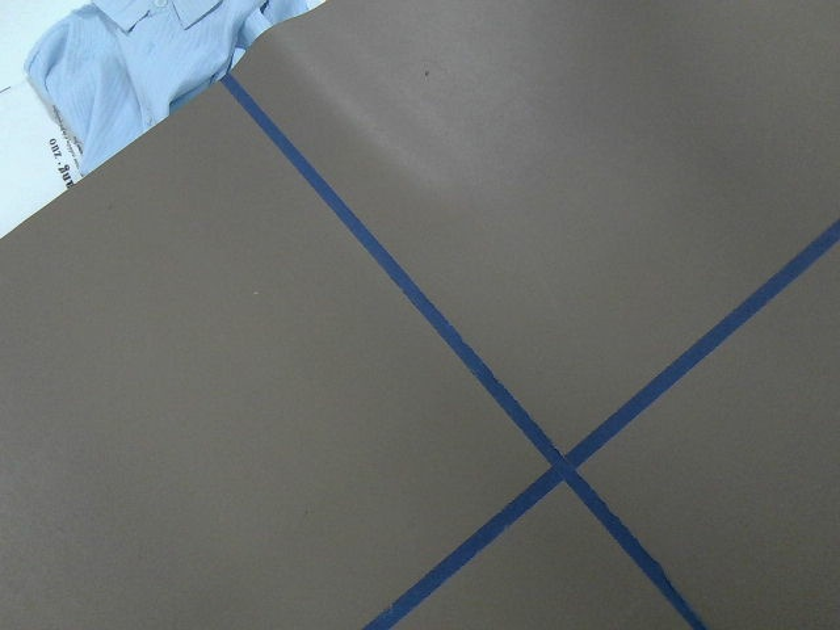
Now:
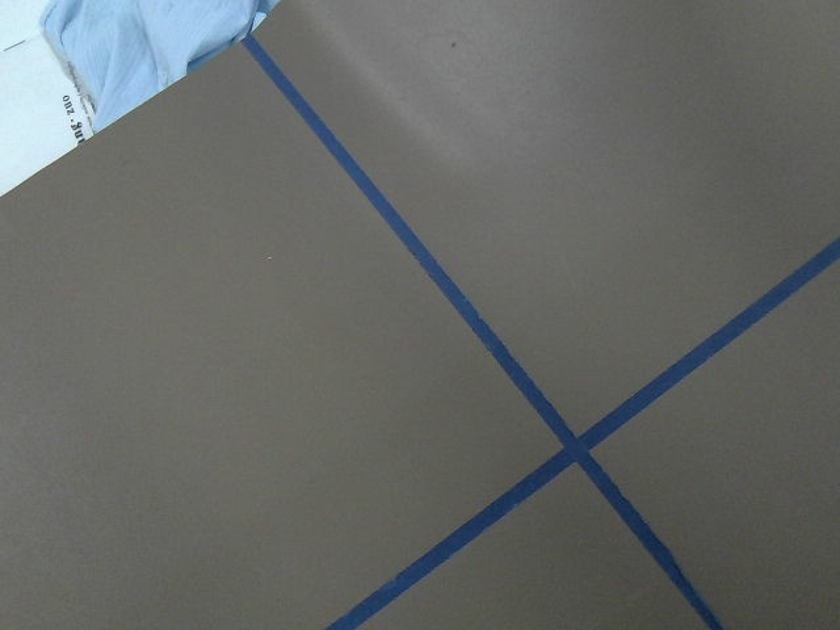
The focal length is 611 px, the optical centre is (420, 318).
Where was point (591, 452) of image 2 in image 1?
[578, 470]
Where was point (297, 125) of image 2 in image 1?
[277, 160]
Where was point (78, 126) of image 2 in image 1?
[65, 169]
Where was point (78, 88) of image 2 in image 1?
[64, 131]
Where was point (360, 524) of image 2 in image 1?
[354, 552]
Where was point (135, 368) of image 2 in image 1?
[129, 407]
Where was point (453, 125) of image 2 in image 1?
[429, 152]
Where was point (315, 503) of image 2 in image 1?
[310, 533]
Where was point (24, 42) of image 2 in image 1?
[9, 88]
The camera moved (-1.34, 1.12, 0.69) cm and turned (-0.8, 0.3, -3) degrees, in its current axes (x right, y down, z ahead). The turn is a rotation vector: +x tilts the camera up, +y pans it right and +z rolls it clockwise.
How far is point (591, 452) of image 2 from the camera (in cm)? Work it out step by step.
Same point in image 1: (578, 470)
Lens distortion: small
Corrected for the turn = (578, 470) rotated by (0.8, -0.3, 3) degrees = (566, 469)
Disparity in x = 566 - 591 = -25 px
Pixels from centre = 566 - 420 = 146 px
Depth = (focal length · move right - pixels from centre · move ahead) / disparity = (611 · (-1.34) - 146 · 0.69) / (-25) = (-818.74 - 100.74) / (-25) = -919.48 / (-25) = 36.8 cm
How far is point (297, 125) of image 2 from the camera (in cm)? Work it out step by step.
Same point in image 1: (277, 160)
Lens distortion: small
Corrected for the turn = (277, 160) rotated by (0.8, -0.3, 3) degrees = (282, 143)
Disparity in y = 143 - 125 = 18 px
Pixels from centre = 143 - 318 = -175 px
Depth = (focal length · move down - pixels from centre · move ahead) / disparity = (611 · 1.12 - (-175) · 0.69) / 18 = (684.32 - (-120.75)) / 18 = 805.07 / 18 = 44.7 cm
